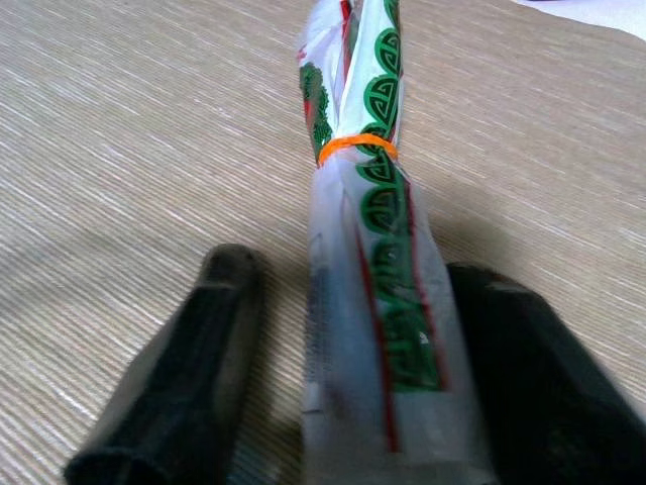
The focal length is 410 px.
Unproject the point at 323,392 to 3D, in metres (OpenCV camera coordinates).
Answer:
(0.000, 0.027, 0.072)

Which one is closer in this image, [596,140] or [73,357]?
[73,357]

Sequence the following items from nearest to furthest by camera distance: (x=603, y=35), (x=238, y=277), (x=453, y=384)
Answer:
(x=453, y=384) < (x=238, y=277) < (x=603, y=35)

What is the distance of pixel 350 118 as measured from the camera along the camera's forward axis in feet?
0.351

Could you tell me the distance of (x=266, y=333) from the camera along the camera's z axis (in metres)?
0.092

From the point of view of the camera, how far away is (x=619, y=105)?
5.69 inches

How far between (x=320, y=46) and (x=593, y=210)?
0.304 ft

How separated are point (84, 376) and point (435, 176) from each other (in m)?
0.101

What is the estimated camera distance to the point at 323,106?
0.112 meters

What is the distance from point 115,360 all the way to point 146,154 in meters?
0.060

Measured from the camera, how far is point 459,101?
0.139 metres

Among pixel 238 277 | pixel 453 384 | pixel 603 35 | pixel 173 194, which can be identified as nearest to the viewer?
pixel 453 384

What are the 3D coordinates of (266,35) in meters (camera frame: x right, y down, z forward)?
(-0.021, -0.076, 0.154)

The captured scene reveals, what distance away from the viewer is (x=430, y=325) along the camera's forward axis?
71 mm

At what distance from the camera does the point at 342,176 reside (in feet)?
0.317

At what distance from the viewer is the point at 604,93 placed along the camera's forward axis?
0.148 meters

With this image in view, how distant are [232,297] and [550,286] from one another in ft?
0.256

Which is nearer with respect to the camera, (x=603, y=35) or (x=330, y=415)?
(x=330, y=415)

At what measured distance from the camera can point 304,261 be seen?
10.1cm

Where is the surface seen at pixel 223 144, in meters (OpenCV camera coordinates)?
(-0.029, -0.027, 0.122)

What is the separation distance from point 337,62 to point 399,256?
64 mm

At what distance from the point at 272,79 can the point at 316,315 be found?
92mm

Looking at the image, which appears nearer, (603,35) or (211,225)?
(211,225)
